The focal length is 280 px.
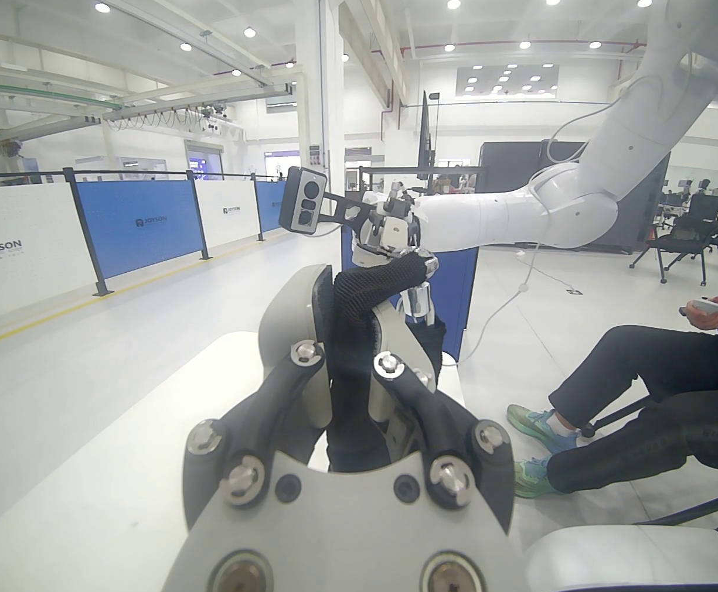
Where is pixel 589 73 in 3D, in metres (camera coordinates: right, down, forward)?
(4.464, -4.291, 4.992)

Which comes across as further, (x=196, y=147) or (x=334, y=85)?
(x=196, y=147)

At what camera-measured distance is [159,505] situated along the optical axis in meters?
0.329

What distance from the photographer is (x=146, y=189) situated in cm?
287.3

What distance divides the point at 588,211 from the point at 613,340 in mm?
725

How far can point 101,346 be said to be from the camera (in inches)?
70.75

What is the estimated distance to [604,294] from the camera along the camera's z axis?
269.5cm

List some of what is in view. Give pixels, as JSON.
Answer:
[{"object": "sleeved chain", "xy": [363, 300]}, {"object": "cylinder", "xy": [420, 298]}]

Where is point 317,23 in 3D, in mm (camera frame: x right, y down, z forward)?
(-612, -4031, 3884)

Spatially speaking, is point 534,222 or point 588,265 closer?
point 534,222

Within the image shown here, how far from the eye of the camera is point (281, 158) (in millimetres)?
6033

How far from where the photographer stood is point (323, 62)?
13.391 ft

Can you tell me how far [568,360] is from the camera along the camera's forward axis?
1.706m

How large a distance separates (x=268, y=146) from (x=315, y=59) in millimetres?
2281

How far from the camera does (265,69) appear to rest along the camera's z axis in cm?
470.8

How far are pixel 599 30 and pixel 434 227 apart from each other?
23.307ft

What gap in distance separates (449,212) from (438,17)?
6317 mm

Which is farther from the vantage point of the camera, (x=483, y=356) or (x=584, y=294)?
(x=584, y=294)
